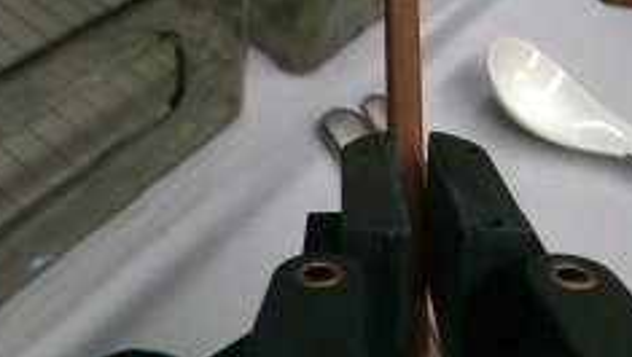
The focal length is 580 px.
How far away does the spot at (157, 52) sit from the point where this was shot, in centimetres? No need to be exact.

about 15 cm

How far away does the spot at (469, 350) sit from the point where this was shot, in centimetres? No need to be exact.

about 8 cm

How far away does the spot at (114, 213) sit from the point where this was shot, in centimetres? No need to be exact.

about 18 cm

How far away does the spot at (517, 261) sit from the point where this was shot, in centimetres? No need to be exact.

about 8 cm

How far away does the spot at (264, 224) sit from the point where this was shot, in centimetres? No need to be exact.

about 19 cm

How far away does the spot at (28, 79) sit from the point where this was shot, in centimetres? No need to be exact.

about 12 cm

